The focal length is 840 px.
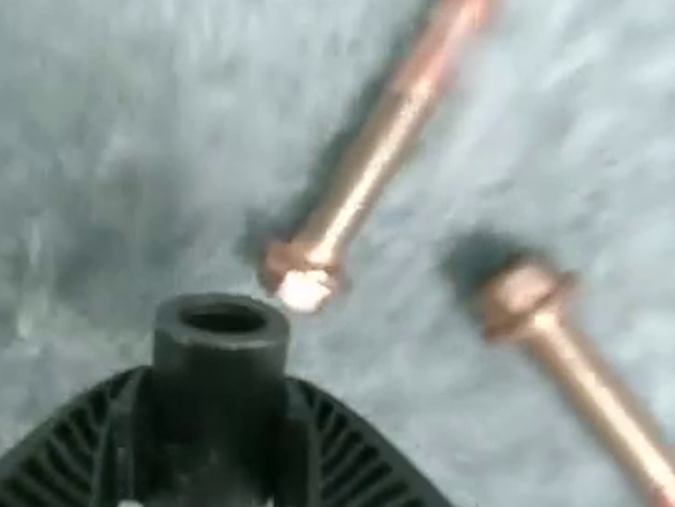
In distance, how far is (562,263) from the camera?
0.537 ft

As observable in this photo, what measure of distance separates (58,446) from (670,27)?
0.417ft

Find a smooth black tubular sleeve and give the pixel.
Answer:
[219,332]

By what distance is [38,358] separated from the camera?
0.182 metres

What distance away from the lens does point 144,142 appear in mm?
175

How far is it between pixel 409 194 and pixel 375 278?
0.71 inches

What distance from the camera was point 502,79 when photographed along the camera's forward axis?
16.3cm

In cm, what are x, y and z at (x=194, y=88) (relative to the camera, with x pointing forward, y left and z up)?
(17.2, 3.0, 3.4)

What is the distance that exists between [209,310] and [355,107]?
0.196 feet

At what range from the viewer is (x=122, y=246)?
17.7cm

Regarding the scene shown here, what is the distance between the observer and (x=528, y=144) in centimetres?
16.3

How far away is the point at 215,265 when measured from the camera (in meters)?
0.174

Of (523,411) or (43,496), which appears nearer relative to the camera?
(43,496)

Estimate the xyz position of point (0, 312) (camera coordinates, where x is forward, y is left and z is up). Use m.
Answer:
(0.183, 0.075, -0.013)

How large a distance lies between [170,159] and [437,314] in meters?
0.063

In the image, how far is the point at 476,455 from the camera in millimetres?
169

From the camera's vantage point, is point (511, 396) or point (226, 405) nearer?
point (226, 405)
